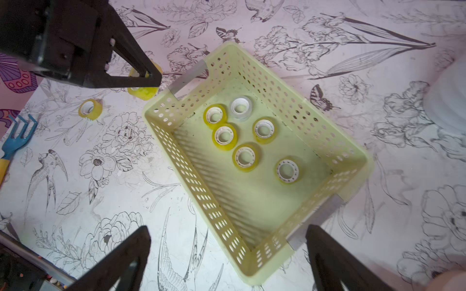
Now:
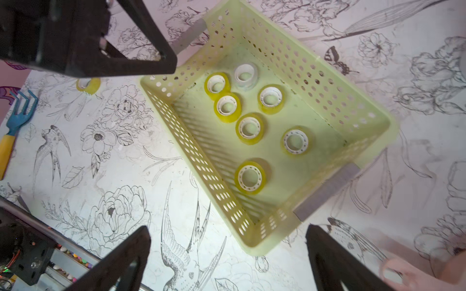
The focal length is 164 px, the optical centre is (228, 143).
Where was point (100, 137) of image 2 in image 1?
[100, 163]
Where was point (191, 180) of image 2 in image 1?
[189, 207]
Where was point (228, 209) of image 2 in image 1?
[226, 238]
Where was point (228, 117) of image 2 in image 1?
[226, 146]
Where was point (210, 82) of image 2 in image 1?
[209, 113]
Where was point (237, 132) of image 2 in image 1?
[233, 160]
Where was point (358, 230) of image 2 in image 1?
hidden
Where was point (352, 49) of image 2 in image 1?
[334, 87]
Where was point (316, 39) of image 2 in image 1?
[302, 77]
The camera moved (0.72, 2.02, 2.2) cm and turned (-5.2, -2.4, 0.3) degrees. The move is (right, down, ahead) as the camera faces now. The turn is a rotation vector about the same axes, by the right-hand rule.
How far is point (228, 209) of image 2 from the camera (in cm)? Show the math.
Match in image 1: (226, 238)
Lens distortion: small, but non-square pixels can throw off triangulation
Estimated depth ≈ 20.6 cm
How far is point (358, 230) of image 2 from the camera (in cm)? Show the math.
Match in image 1: hidden, so can't triangulate
Estimated depth ≈ 22.5 cm
